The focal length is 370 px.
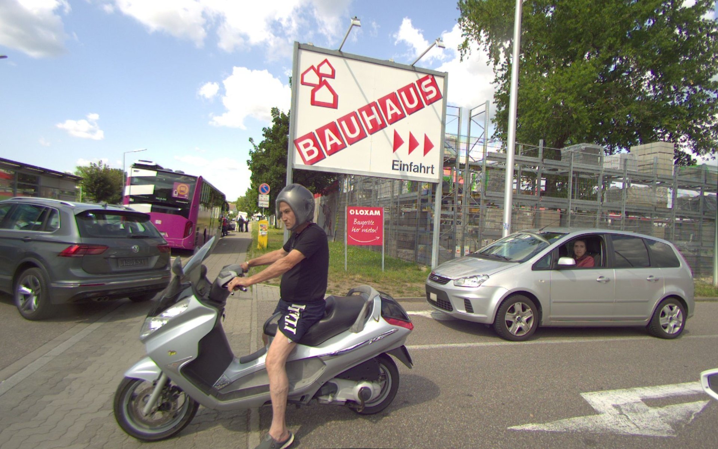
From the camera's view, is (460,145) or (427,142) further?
(460,145)

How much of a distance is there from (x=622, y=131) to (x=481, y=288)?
23.0 m

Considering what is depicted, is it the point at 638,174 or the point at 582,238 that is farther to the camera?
the point at 638,174

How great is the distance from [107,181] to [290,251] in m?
49.3

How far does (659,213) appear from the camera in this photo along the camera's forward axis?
1637cm

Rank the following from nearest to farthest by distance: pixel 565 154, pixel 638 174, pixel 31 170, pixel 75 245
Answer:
pixel 75 245, pixel 565 154, pixel 638 174, pixel 31 170

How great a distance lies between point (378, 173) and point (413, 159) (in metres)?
1.08

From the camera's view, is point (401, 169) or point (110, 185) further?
point (110, 185)

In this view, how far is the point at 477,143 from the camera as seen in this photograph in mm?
11396

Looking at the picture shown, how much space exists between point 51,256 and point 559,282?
7.03 metres

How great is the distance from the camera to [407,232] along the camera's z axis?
1294 cm

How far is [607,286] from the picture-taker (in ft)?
17.6

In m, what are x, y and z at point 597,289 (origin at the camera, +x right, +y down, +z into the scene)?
(3.42, 0.87, 5.33)

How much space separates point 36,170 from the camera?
35.8 meters

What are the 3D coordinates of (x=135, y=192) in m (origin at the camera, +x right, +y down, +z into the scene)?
(-8.22, -1.22, 13.39)

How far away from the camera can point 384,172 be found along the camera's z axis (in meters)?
9.69

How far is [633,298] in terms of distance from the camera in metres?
5.49

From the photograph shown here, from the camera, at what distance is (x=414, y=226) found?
12.4m

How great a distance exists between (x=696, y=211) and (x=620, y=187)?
208 inches

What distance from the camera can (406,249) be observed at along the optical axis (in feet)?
45.3

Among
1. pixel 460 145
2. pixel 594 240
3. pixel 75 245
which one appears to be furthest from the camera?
pixel 460 145

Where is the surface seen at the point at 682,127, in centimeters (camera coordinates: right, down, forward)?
(1735, -517, 1991)

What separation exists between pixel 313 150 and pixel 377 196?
7.36 meters
